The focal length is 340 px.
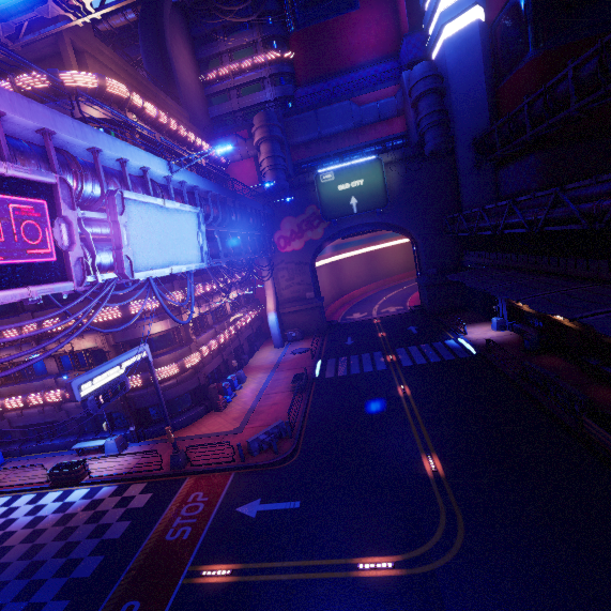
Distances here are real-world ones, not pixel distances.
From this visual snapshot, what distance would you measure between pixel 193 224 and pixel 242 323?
1894 cm

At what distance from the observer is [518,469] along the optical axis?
1414 centimetres

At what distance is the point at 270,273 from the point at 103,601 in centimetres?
3233

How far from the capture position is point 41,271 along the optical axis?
855 centimetres

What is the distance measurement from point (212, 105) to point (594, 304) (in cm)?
5166

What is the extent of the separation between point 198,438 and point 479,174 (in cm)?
3572

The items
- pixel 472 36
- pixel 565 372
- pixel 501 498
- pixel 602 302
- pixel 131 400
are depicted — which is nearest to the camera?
pixel 501 498

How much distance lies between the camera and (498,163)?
3451 centimetres

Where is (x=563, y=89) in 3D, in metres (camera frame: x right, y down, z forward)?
(15.49, -13.00, 21.47)

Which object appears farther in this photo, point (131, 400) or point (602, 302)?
point (131, 400)

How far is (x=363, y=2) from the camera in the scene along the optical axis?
148 feet

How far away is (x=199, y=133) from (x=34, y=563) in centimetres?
3999

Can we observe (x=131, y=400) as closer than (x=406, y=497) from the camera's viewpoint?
No

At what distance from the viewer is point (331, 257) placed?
57.6 m

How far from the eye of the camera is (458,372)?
24.1m

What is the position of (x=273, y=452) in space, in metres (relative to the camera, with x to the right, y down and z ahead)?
(-1.79, 8.03, 18.50)

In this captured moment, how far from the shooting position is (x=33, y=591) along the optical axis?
496 inches

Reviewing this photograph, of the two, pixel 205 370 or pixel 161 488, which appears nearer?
pixel 161 488

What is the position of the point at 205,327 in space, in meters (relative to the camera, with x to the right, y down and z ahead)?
(-8.69, 1.97, 29.40)

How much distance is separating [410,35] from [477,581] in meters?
49.9

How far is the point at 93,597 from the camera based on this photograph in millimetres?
11848

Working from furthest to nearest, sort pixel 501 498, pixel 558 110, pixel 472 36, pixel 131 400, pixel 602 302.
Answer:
pixel 472 36 → pixel 558 110 → pixel 131 400 → pixel 602 302 → pixel 501 498

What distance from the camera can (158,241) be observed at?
46.4 ft
